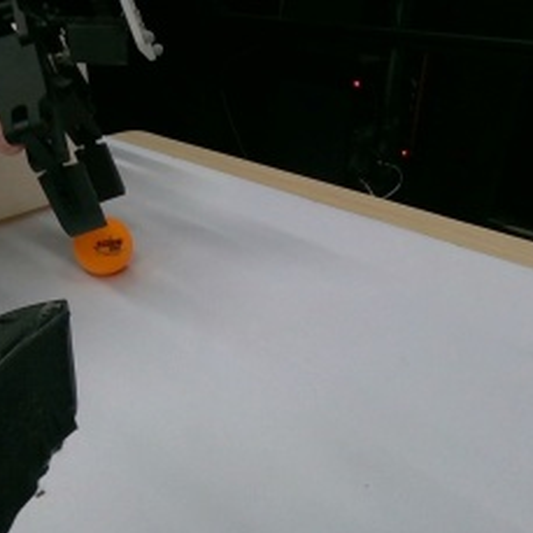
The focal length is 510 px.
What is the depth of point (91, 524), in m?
0.198
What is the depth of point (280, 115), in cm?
164.6
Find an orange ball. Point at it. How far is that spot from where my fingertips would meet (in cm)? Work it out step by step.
Where the fingertips would meet: pixel (309, 308), depth ≈ 11.2 cm
Orange ball: pixel (103, 247), depth ≈ 34.5 cm
Ahead = object depth − fingertip depth = 34.5 − 11.2 = 23.3 cm
Right of the fingertips ≈ -12.2 cm
Down from the fingertips ≈ -2.8 cm
Straight-line distance = √(ahead² + right² + down²) = √(23.3² + (-12.2)² + (-2.8)²) = 26.4 cm
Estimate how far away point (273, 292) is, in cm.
34.6
